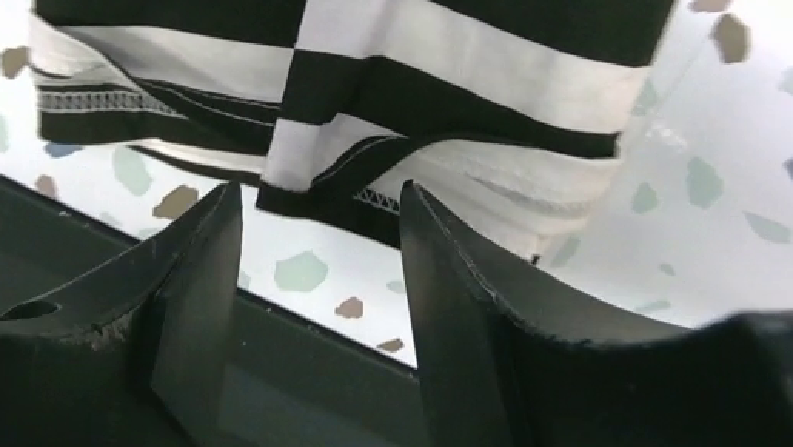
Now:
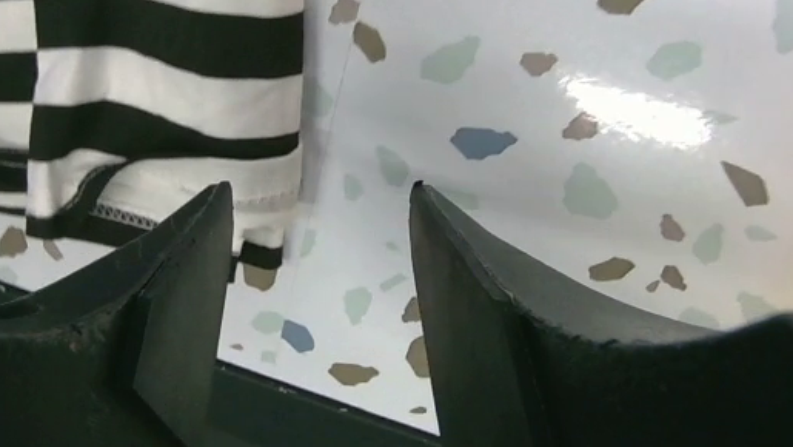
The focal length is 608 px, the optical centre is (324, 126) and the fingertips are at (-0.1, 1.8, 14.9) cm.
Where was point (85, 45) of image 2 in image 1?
out of view
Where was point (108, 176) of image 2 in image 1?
[398, 154]
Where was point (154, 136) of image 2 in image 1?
[449, 112]
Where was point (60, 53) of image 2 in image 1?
out of view
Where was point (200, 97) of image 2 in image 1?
[540, 74]
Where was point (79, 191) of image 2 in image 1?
[337, 166]
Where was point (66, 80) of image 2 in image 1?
[358, 28]
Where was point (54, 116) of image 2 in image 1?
[332, 69]
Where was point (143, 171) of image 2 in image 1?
[424, 153]
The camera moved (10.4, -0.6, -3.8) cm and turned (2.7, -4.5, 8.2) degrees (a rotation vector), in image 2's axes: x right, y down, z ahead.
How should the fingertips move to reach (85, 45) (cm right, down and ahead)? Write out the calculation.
Match in image 1: out of view, so can't triangulate
Estimated depth ≈ 20.1 cm
Right of the camera = (x − centre x) × depth ÷ focal length = (85 − 324) × 20.1 ÷ 608 = -7.9 cm
Down from the camera = (y − centre y) × depth ÷ focal length = (45 − 126) × 20.1 ÷ 608 = -2.7 cm
Offset = (right, down, depth) − fingertips = (-7.9, -2.7, 20.1) − (-0.1, 1.8, 14.9) = (-7.8, -4.5, 5.2) cm
If I closed now, would that point be between the fingertips? no
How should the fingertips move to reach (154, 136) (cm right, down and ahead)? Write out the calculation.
Match in image 1: (449, 112)
Lens distortion: small
Corrected for the turn = (449, 112) rotated by (-2.7, 4.5, -8.2) degrees = (498, 119)
Disparity in x = 498 − 154 = 344 px
Pixels from centre = 498 − 324 = 174 px
Depth = (focal length × move right − pixels from centre × move ahead) ÷ disparity = (608 × 10.4 − 174 × (-3.8)) ÷ 344 = (6323.2 − (-661.2)) ÷ 344 = 6984.4 ÷ 344 = 20.3 cm
Right of the camera = (x − centre x) × depth ÷ focal length = (154 − 324) × 20.3 ÷ 608 = -5.7 cm
Down from the camera = (y − centre y) × depth ÷ focal length = (136 − 126) × 20.3 ÷ 608 = 0.3 cm
Offset = (right, down, depth) − fingertips = (-5.7, 0.3, 20.3) − (-0.1, 1.8, 14.9) = (-5.6, -1.5, 5.4) cm
If I closed now, would that point be between the fingertips? no
